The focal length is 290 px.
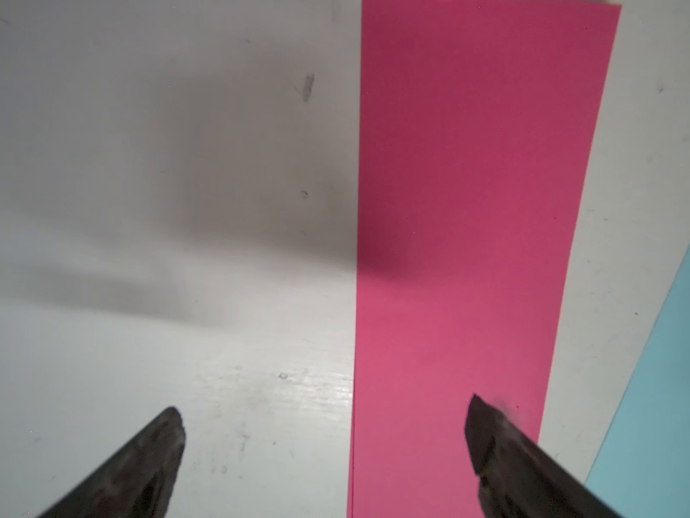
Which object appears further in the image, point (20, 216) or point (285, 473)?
point (285, 473)

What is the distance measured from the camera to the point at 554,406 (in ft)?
0.562

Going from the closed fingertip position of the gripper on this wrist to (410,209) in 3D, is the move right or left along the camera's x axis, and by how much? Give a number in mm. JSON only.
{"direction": "right", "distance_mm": 35}

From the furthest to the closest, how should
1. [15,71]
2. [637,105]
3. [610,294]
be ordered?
1. [610,294]
2. [637,105]
3. [15,71]

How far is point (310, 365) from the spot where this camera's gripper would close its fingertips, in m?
0.042

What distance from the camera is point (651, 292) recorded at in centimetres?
16.7

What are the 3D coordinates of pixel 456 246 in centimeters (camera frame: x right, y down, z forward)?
(5.1, -0.5, 13.7)

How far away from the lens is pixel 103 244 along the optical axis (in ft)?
0.353

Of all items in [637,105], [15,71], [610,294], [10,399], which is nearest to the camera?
[15,71]

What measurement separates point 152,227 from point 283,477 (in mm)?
128

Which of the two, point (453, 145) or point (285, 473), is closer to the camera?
point (453, 145)

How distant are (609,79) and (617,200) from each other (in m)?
0.052

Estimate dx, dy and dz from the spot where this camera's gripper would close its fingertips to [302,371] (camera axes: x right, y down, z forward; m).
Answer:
(-0.014, 0.000, 0.040)

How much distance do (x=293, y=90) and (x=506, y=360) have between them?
0.157 meters

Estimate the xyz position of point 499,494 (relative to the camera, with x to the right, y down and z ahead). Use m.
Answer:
(0.042, 0.061, 0.085)

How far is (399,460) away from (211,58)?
0.634 ft

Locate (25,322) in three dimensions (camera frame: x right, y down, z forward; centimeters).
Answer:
(-12.8, 2.4, 10.8)

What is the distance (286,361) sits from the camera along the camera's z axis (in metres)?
0.133

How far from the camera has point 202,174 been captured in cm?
10.9

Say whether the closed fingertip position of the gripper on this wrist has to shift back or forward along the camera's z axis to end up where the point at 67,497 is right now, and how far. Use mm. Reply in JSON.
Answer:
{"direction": "back", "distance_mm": 39}

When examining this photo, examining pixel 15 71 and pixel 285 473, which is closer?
pixel 15 71

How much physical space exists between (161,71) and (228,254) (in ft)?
0.219

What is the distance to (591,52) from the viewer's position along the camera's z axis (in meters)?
0.131

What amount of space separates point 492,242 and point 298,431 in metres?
0.126

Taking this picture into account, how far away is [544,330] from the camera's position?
158mm

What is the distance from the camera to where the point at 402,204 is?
12.7cm

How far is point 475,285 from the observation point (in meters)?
0.144
